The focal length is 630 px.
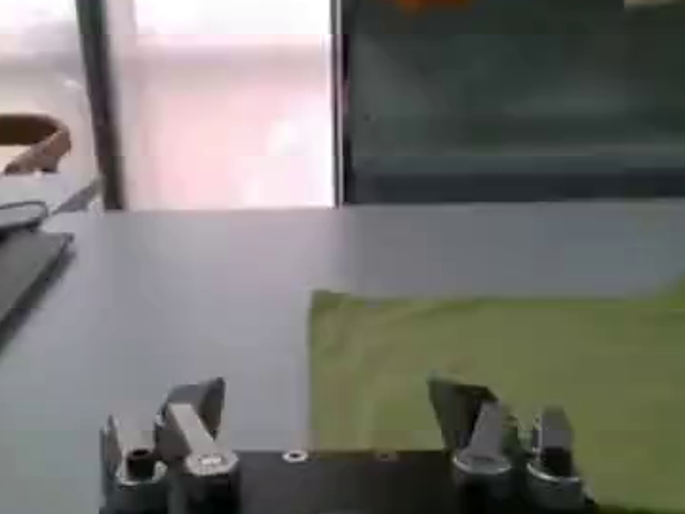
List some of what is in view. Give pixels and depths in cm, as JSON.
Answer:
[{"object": "shirt", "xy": [632, 377], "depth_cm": 37.8}]

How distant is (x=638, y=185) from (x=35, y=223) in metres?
1.451

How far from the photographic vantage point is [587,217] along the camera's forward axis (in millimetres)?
662

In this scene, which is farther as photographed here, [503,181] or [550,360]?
[503,181]

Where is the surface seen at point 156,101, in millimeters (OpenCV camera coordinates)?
(-542, -452, 1778)

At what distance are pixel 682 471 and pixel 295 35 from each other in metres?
1.598

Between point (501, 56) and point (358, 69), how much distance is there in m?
0.344

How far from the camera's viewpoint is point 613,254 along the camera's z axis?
1.852ft

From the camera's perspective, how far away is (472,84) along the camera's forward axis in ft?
5.104

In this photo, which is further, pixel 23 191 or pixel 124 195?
pixel 124 195

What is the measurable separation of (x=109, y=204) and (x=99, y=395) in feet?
5.388

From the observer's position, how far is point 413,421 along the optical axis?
1.103 feet

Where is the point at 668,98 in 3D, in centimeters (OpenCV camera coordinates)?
(79.3, -39.0, 158.5)

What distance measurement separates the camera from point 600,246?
1.920ft

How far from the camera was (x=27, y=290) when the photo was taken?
470 mm

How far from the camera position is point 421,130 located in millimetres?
1447

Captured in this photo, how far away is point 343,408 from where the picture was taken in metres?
0.349

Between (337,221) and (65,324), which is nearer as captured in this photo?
(65,324)
